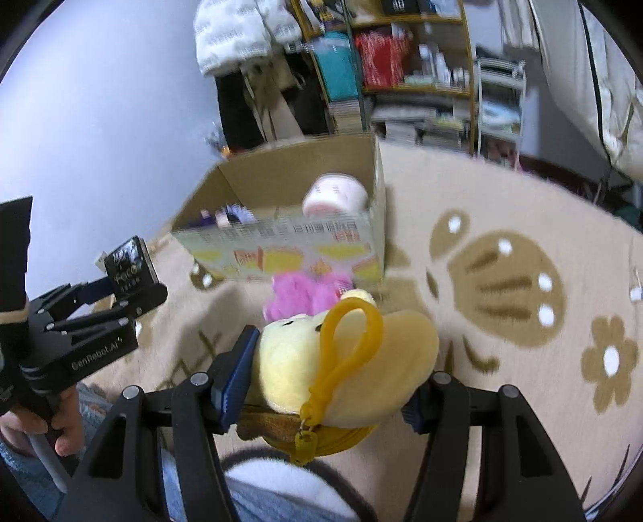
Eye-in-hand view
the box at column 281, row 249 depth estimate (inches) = 10
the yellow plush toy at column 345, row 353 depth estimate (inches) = 3
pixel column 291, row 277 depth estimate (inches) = 10
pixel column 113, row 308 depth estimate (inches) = 5
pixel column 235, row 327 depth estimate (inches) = 12
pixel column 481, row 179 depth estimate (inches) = 13
